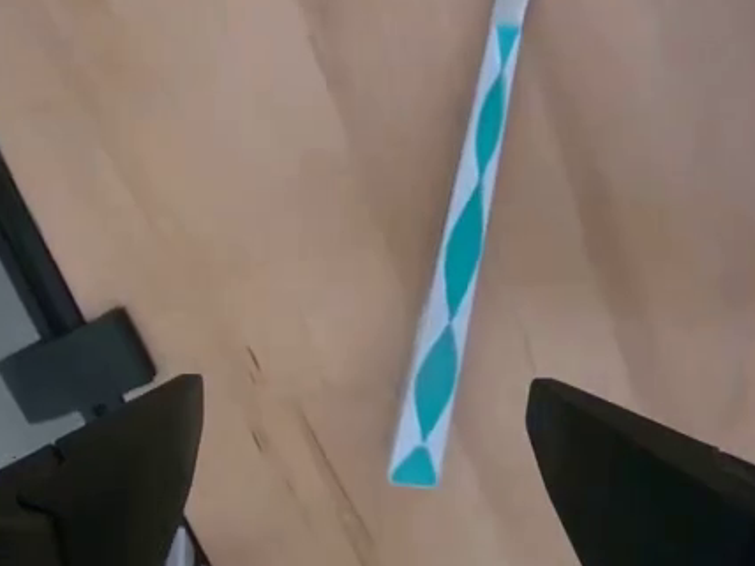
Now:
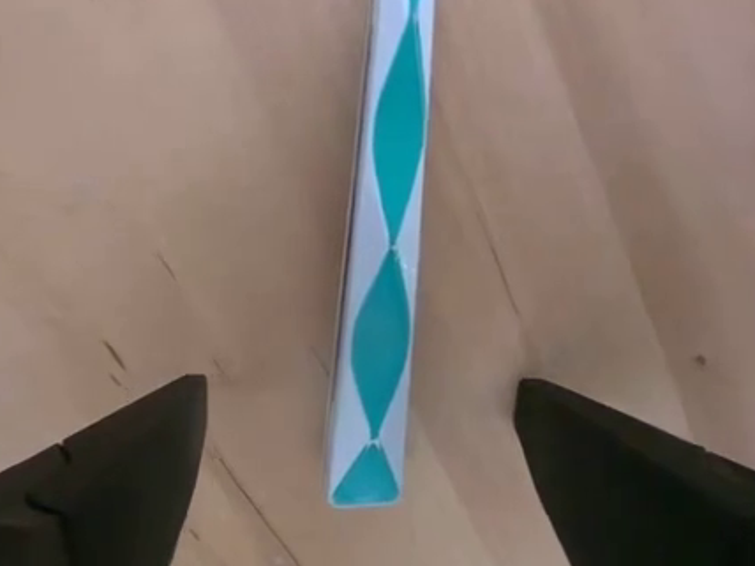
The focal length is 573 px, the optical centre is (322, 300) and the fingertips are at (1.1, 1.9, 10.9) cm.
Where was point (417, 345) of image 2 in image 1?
[460, 386]
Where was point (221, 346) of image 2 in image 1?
[326, 363]
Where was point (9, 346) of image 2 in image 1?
[185, 343]
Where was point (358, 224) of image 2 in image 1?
[430, 304]
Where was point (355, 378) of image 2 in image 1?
[415, 400]
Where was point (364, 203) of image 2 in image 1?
[434, 293]
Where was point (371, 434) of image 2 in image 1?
[422, 439]
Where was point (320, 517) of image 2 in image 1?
[380, 490]
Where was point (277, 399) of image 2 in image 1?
[360, 404]
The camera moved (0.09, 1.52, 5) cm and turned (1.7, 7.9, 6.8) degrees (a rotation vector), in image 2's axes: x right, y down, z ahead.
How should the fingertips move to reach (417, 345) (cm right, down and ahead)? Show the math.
In image 1: (460, 386)
Lens distortion: small
Corrected for the turn = (460, 386) rotated by (-1.7, -7.9, -6.8) degrees = (389, 389)
Shift in y = 389 − 345 = 44 px
Pixels from centre = 389 − 300 = 89 px
Depth = (focal length × move down − pixels from centre × move ahead) ÷ shift = (573 × 1.52 − 89 × 5) ÷ 44 = (870.96 − 445) ÷ 44 = 425.96 ÷ 44 = 9.7 cm
Right of the camera = (x − centre x) × depth ÷ focal length = (417 − 322) × 9.7 ÷ 573 = 1.6 cm
Down from the camera = (y − centre y) × depth ÷ focal length = (345 − 300) × 9.7 ÷ 573 = 0.8 cm
Offset = (right, down, depth) − fingertips = (1.6, 0.8, 9.7) − (1.1, 1.9, 10.9) = (0.5, -1.1, -1.2) cm
Between the fingers? maybe
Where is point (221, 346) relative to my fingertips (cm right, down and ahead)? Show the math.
In image 1: (326, 363)
Lens distortion: small
Corrected for the turn = (326, 363) rotated by (-1.7, -7.9, -6.8) degrees = (255, 385)
Shift in y = 385 − 346 = 39 px
Pixels from centre = 385 − 300 = 85 px
Depth = (focal length × move down − pixels from centre × move ahead) ÷ shift = (573 × 1.52 − 85 × 5) ÷ 39 = (870.96 − 425) ÷ 39 = 445.96 ÷ 39 = 11.4 cm
Right of the camera = (x − centre x) × depth ÷ focal length = (221 − 322) × 11.4 ÷ 573 = -2.0 cm
Down from the camera = (y − centre y) × depth ÷ focal length = (346 − 300) × 11.4 ÷ 573 = 0.9 cm
Offset = (right, down, depth) − fingertips = (-2.0, 0.9, 11.4) − (1.1, 1.9, 10.9) = (-3.1, -1.0, 0.5) cm
Between the fingers? maybe
